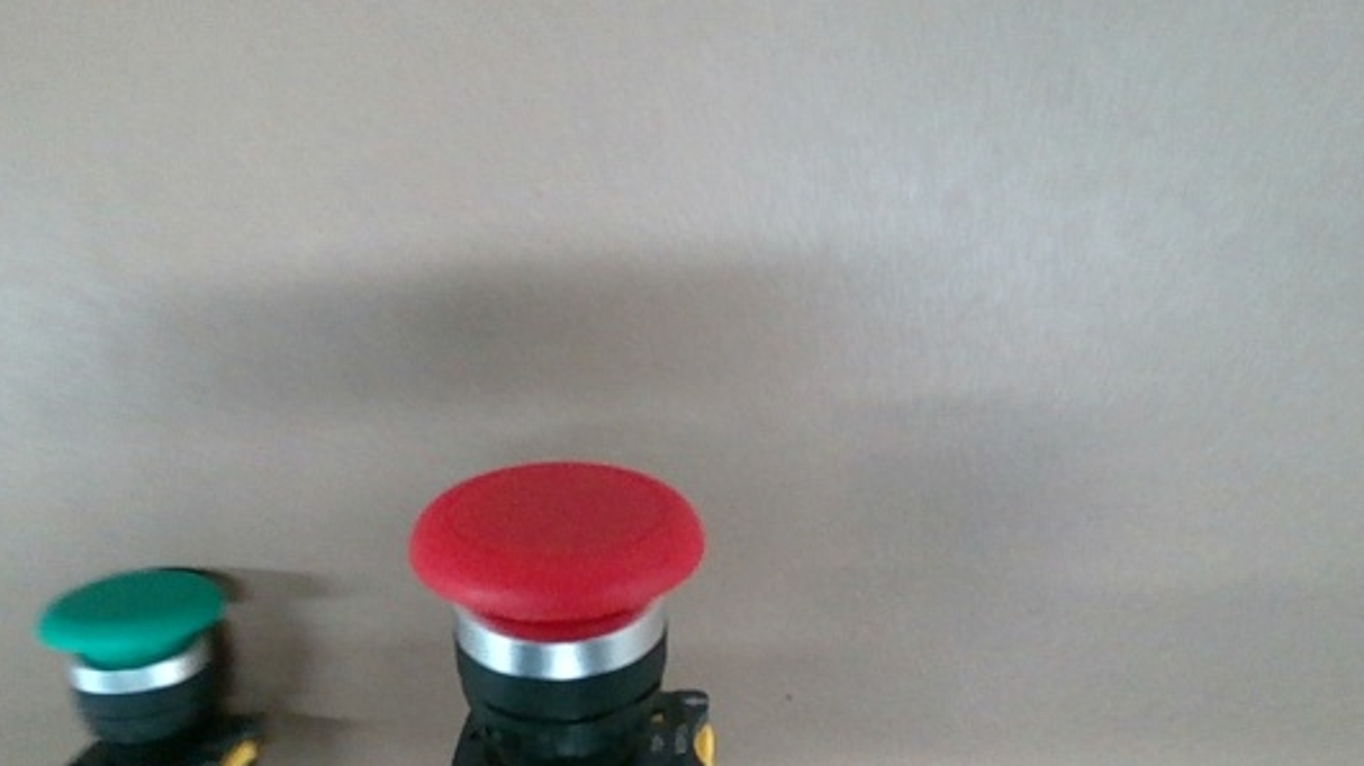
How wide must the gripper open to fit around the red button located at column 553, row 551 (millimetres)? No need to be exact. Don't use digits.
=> Forty-one millimetres.
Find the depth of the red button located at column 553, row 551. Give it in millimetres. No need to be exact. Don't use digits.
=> One hundred thirty-six millimetres.
